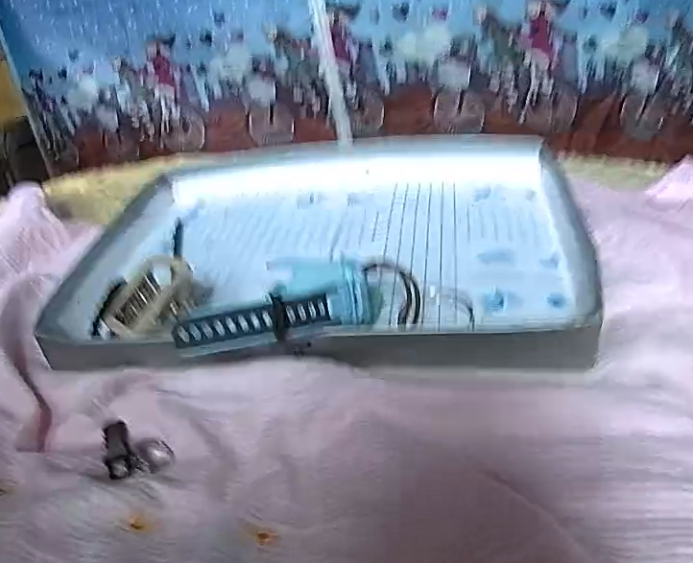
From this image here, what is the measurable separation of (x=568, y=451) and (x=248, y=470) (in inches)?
5.80

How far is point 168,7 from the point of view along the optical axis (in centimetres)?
106.4

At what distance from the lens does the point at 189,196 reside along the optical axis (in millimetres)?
546

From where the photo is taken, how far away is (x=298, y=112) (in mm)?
1142

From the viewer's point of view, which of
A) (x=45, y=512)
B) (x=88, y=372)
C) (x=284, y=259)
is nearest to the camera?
(x=45, y=512)

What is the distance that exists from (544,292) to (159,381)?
9.32 inches

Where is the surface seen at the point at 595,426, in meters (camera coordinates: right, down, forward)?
(0.117, 0.062, 0.251)

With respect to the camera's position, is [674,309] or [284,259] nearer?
[674,309]

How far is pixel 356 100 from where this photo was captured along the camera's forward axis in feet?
3.618

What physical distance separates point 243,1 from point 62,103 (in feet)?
1.654

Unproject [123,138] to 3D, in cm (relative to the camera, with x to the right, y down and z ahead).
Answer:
(-48.7, -34.1, 124.4)

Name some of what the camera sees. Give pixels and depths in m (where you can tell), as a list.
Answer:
- blue-strapped watch (290, 316): 0.284 m
- metal ring (131, 459)
- shallow grey tray (583, 287)

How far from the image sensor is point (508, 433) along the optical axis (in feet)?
0.837

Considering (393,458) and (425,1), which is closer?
(393,458)

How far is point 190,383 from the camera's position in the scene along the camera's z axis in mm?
315

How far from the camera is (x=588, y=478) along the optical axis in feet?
0.737

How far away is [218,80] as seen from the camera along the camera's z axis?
1133 millimetres

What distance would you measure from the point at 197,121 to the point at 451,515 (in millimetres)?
1123
